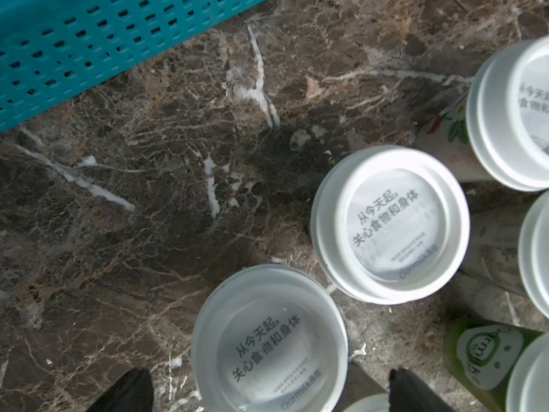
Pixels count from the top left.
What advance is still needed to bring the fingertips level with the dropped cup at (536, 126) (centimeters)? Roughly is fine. 9 centimeters.
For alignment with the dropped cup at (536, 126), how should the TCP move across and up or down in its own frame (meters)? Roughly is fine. Right by 0.14 meters, up by 0.07 meters.
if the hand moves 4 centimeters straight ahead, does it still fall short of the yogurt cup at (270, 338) No.
